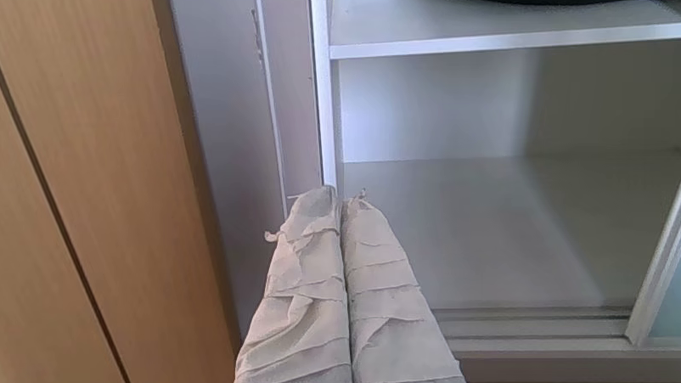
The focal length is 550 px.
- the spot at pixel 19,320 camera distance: 22.3 in
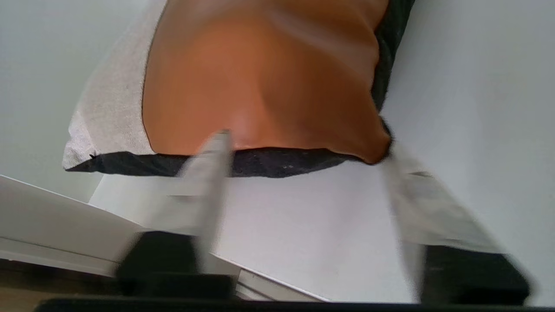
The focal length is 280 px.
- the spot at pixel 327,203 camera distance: 7.6 in
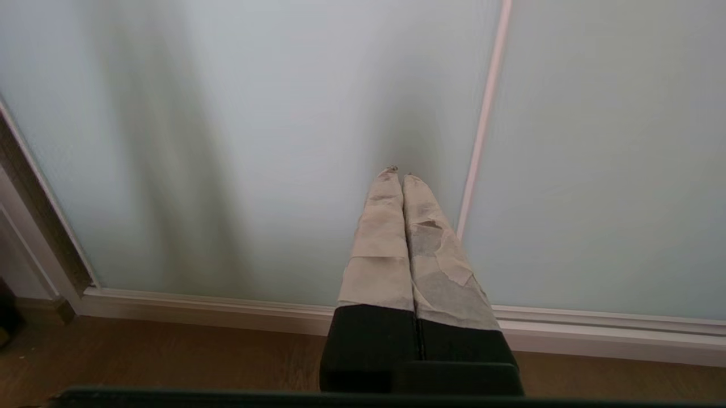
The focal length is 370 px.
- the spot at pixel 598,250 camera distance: 25.9 in
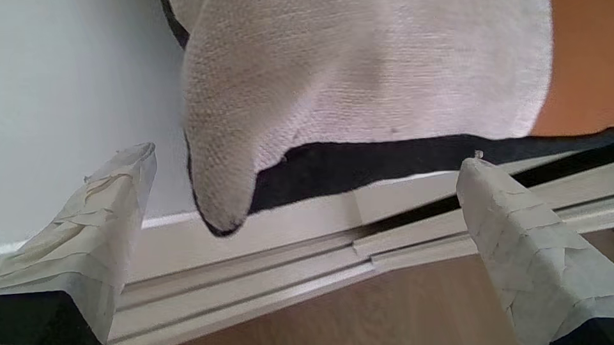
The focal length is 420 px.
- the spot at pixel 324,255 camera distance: 31.0 in
